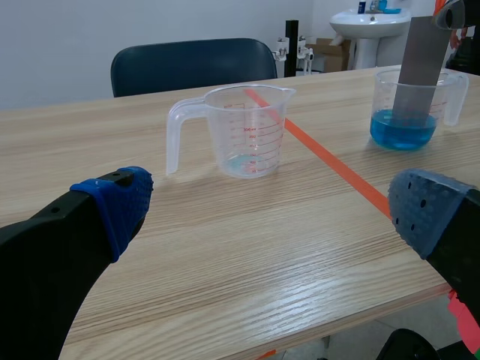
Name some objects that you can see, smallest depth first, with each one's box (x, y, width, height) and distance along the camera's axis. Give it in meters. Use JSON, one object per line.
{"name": "clear plastic measuring cup", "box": [166, 85, 130, 93], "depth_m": 0.282}
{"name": "clear plastic measuring cup", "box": [370, 68, 99, 82], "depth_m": 0.354}
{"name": "dark blue chair", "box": [111, 38, 166, 60], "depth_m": 0.733}
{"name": "white pedestal sink", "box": [330, 9, 81, 60], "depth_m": 2.205}
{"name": "cardboard box", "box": [306, 38, 44, 35], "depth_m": 2.493}

